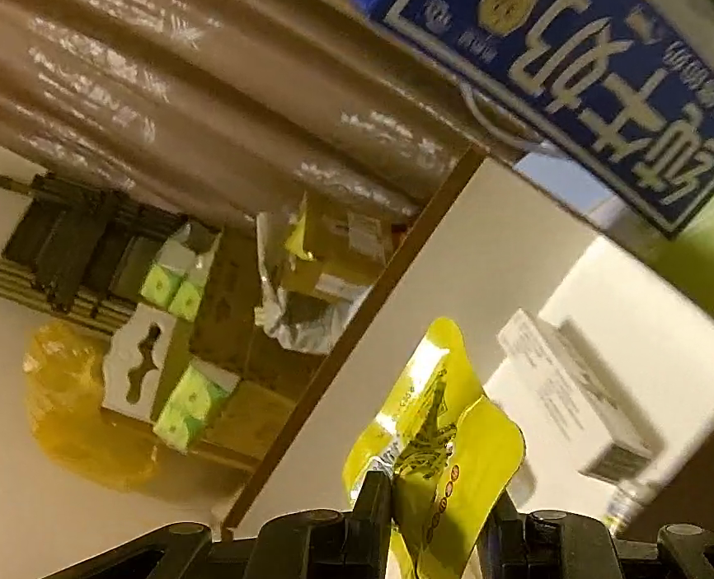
measured depth of the point at (x=585, y=100): 282 mm
additional distance the point at (x=408, y=257) beyond the point at (x=694, y=353): 87 mm
nearest to cam (the yellow foil sachet seen at (x=437, y=478)|the point at (x=302, y=380)): The yellow foil sachet seen at (x=437, y=478)
straight-line distance the point at (x=307, y=46) to the point at (x=694, y=353): 1334 mm
the point at (x=98, y=251) range from camera: 1834 mm
distance from camera to the point at (x=307, y=46): 1426 mm
